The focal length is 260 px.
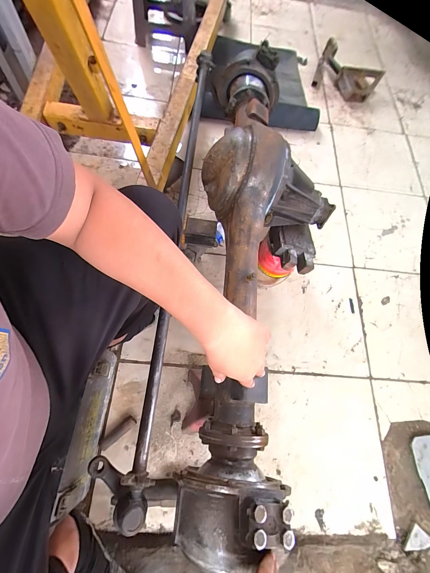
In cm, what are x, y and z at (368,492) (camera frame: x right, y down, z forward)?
(41.2, 55.1, 69.1)

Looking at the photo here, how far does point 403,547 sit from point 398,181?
115.2 centimetres

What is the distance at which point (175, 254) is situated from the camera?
0.33 m

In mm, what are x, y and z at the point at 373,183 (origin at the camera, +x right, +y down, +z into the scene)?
(616, -402, 1005)

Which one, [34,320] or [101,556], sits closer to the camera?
[34,320]

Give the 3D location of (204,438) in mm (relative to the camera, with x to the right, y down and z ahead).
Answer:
(-17, 261, 443)

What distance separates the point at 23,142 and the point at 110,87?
0.42 meters

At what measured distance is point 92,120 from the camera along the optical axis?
33.02 inches

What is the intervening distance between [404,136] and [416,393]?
3.222ft

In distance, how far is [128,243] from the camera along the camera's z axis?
12.10 inches

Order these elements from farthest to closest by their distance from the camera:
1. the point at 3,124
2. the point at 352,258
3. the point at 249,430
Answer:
the point at 352,258 > the point at 249,430 > the point at 3,124

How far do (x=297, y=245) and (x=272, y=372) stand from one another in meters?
0.39

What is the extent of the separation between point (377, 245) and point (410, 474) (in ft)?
2.32

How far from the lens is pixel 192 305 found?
310mm

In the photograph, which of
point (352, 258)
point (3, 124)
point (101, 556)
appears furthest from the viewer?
point (352, 258)

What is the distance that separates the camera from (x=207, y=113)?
1062mm

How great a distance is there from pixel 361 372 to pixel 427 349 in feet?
0.77

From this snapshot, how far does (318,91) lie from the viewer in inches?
42.70

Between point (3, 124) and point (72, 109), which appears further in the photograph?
point (72, 109)

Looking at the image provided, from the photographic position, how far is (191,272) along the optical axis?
32.5cm

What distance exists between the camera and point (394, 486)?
69.9cm

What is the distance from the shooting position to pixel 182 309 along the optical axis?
0.31 metres

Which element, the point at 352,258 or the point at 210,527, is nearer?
the point at 210,527
